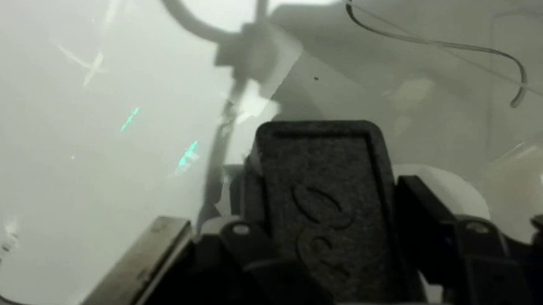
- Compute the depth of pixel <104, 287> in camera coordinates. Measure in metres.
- 0.097 metres.
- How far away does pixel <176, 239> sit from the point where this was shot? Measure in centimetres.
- 11.4 centimetres.
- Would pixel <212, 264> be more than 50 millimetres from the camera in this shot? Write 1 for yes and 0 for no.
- 1
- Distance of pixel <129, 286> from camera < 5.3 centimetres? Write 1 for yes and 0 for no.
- 0
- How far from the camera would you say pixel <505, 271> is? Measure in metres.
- 0.102 metres.
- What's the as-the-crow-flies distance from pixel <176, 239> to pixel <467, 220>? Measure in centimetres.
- 8.2 centimetres.
